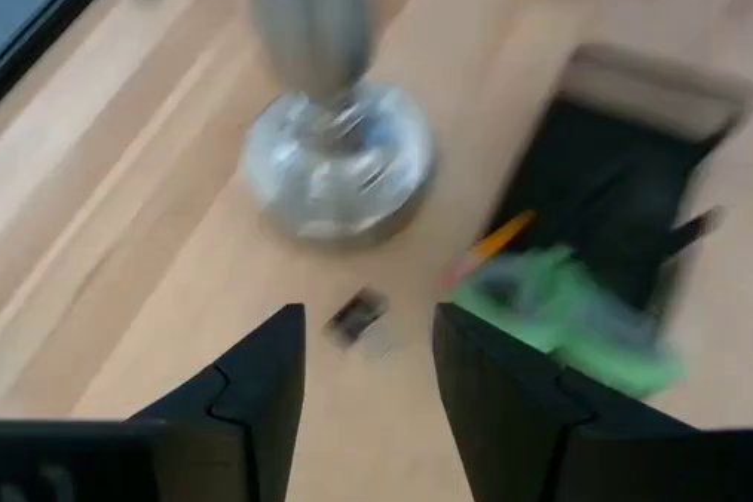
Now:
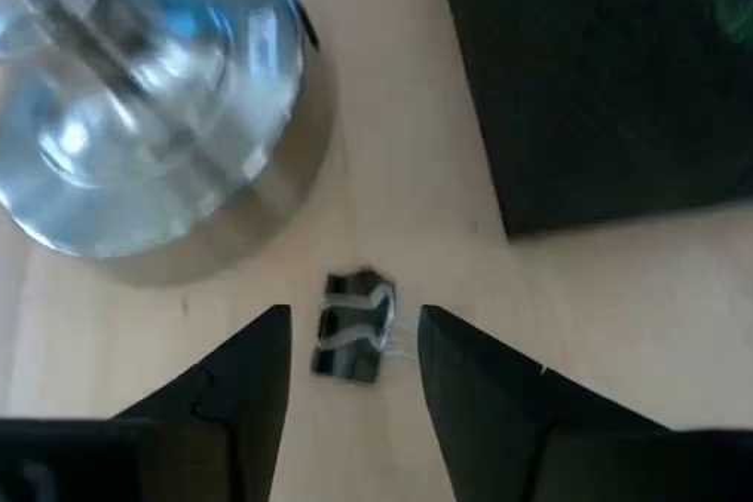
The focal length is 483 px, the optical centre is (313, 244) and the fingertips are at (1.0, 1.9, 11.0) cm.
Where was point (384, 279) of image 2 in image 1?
[385, 302]
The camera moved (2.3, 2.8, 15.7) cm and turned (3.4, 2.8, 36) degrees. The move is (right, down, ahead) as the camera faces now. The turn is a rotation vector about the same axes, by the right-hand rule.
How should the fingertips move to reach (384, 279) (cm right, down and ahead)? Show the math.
In image 1: (385, 302)
Lens distortion: small
Corrected for the turn = (385, 302) rotated by (-3.4, -2.8, -36) degrees = (392, 283)
Parallax in x = 392 - 384 = 8 px, too small to triangulate
Depth ≈ 15.2 cm
Right of the camera = (x - centre x) × depth / focal length = (384 - 313) × 15.2 / 483 = 2.2 cm
Down from the camera = (y - centre y) × depth / focal length = (279 - 244) × 15.2 / 483 = 1.1 cm
From the fingertips = (right, down, depth) - fingertips = (2.2, 1.1, 15.2) - (1.0, 1.9, 11.0) = (1.2, -0.8, 4.2) cm
Between the fingers? no
